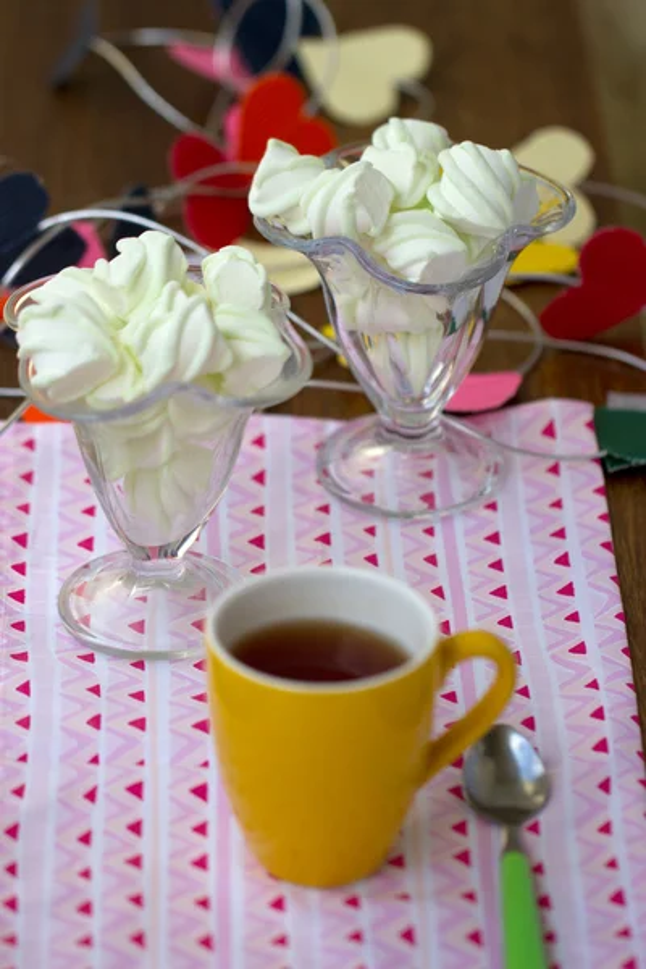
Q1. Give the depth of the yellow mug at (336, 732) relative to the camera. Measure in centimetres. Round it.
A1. ~65 cm

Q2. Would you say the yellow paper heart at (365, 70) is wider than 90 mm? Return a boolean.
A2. false

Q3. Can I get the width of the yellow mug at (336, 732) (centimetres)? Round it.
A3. ~8 cm

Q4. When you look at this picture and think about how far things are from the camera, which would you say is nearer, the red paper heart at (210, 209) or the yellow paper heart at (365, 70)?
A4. the red paper heart

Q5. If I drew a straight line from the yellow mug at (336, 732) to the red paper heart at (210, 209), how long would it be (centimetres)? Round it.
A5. ~39 cm

